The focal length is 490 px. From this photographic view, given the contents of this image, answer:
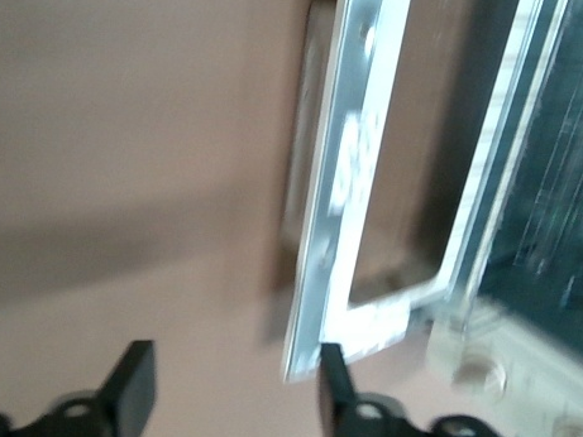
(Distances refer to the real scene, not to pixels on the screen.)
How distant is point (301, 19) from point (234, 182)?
0.09 meters

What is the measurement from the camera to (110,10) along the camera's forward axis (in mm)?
188

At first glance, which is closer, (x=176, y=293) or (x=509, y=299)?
(x=176, y=293)

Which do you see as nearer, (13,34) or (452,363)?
(13,34)

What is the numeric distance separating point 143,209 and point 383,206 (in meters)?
0.18

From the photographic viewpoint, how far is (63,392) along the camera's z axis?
0.838 ft

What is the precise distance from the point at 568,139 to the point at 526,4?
16.0cm

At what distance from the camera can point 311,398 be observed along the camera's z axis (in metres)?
0.40

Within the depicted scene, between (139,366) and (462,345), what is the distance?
1.069 ft

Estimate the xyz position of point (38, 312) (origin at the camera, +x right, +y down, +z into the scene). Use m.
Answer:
(-0.119, 0.044, 0.227)

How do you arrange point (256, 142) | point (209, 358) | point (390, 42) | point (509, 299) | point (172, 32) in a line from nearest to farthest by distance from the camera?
point (172, 32) < point (390, 42) < point (256, 142) < point (209, 358) < point (509, 299)

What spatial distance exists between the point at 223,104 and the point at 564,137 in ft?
1.00

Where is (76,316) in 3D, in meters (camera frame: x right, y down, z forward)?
(-0.107, 0.049, 0.240)

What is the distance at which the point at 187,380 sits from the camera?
12.10 inches

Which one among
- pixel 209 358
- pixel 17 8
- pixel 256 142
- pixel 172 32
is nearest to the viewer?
pixel 17 8

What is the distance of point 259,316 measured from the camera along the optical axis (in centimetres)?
32.2

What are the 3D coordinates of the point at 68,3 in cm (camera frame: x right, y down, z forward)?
(-8.5, -8.2, 17.8)

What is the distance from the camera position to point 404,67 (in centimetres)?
30.1

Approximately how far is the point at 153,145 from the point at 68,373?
128mm

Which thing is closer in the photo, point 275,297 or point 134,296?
point 134,296

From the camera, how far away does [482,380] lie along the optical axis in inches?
14.79

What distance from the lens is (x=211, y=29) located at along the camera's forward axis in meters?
0.22

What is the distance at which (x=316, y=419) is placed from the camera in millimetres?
424
